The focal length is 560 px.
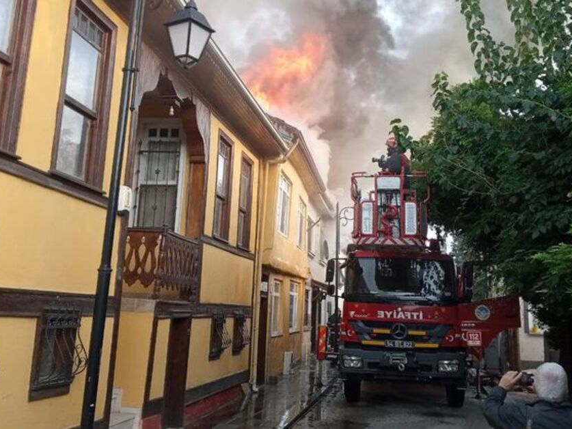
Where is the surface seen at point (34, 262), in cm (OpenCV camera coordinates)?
(-248, 47, 563)

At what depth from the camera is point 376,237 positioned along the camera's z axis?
11.6 meters

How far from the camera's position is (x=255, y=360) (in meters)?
13.4

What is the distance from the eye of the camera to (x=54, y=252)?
593 centimetres

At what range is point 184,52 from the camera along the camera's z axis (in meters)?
5.28

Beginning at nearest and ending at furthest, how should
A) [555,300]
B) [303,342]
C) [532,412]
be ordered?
[532,412] → [555,300] → [303,342]

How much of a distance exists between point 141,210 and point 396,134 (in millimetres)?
5004

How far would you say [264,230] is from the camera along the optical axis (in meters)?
14.4

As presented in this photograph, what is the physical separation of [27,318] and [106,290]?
1.52 m

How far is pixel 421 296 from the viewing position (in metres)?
11.2

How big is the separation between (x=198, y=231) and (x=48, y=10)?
5.02m

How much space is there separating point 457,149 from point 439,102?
156 cm

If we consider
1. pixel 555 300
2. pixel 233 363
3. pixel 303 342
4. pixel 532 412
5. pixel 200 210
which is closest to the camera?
pixel 532 412

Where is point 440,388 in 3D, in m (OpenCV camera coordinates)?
(4.09, 4.61, 14.83)

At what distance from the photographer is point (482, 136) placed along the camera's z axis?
8.89 metres

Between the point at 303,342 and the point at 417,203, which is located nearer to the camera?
the point at 417,203

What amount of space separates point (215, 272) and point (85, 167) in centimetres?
470

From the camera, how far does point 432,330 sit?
1087 centimetres

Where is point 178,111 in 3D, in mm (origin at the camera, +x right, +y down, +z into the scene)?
(-1898, -1834, 10043)

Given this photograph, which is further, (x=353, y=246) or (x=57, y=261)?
(x=353, y=246)

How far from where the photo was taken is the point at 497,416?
3249 millimetres

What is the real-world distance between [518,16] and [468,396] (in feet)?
35.7

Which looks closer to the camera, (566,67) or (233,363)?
(566,67)
